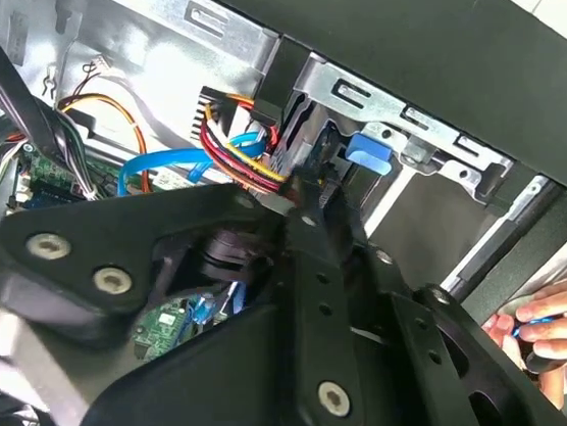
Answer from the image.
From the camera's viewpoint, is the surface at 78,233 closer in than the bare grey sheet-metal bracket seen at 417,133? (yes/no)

Yes.

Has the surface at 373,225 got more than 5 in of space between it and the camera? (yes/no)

Yes.

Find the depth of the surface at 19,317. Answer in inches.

Roughly 2.5 in from the viewpoint.

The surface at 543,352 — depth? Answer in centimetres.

About 37.3 cm from the camera.

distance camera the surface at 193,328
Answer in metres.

About 0.356 m.

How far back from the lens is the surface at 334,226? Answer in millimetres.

It's about 141 mm away.

